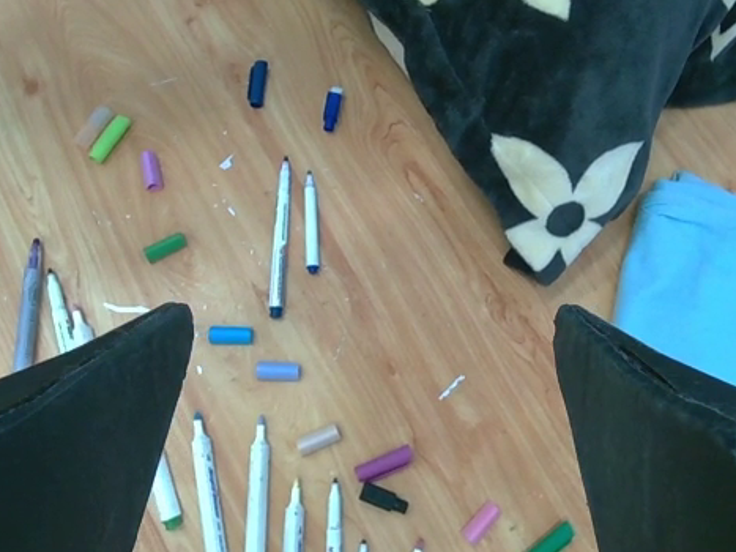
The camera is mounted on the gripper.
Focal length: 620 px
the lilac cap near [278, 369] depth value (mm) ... 453
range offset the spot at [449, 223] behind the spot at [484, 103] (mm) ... 69
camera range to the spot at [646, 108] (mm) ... 447
